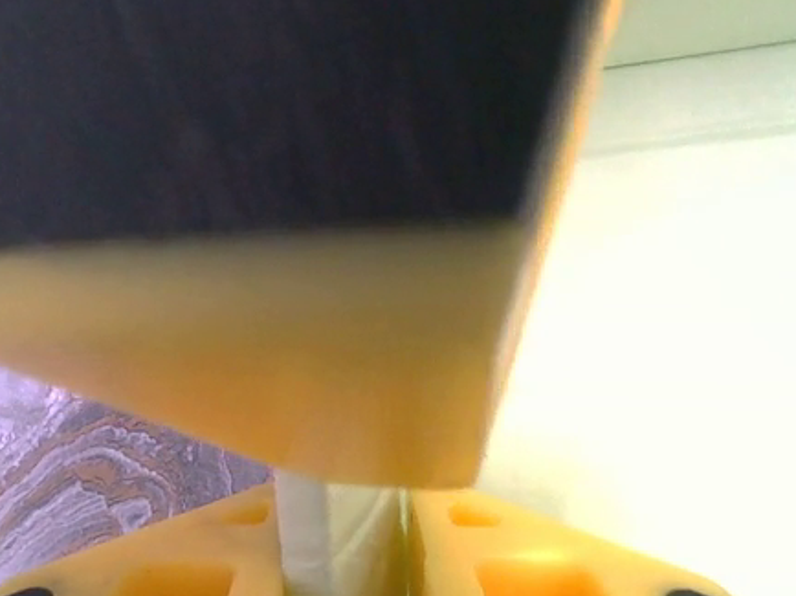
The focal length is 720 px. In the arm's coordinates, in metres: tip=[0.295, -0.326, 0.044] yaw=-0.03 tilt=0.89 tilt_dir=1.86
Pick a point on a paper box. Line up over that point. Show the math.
Paper box: pixel (312, 569)
Spot straight below the gripper: (418, 524)
Error right in the image: about 0.008 m (measured in the arm's xy plane; from this camera angle, the point appears left of the landing spot)
Error up in the image: about -0.004 m
Image right, in the arm's axes = (cos(yaw), sin(yaw)) = (cos(-0.03), sin(-0.03)) = (1.000, -0.030)
Image up, in the arm's axes = (-sin(yaw), cos(yaw)) = (0.030, 1.000)
Move = error right * image right + error up * image up = 0.008 * (1.000, -0.030) + (-0.004) * (0.030, 1.000) = (0.008, -0.004) m
New position = tip + move = (0.295, -0.326) + (0.008, -0.004) = (0.303, -0.330) m
Length of the move = sqrt(0.008^2 + (-0.004)^2) = 0.009 m
Lined up already (within 0.02 m)? 0.009 < 0.02, so yes
